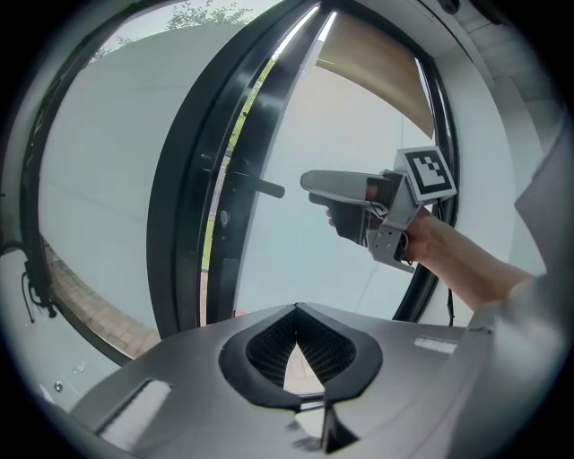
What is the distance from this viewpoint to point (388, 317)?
1.649 ft

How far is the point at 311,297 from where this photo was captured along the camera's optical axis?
41.6cm

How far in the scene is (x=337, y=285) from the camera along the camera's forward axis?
429mm

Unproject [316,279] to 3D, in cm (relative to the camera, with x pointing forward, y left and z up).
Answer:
(41.1, -8.5, -15.5)

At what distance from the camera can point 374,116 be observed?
1.213ft

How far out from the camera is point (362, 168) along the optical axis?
0.388 metres

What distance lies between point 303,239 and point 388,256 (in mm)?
259

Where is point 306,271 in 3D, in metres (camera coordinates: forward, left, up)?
(0.401, -0.051, -0.124)

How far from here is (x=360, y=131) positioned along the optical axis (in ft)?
1.221

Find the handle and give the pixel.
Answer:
(265, 188)

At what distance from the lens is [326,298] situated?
428 mm

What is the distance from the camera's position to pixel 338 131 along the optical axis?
362mm
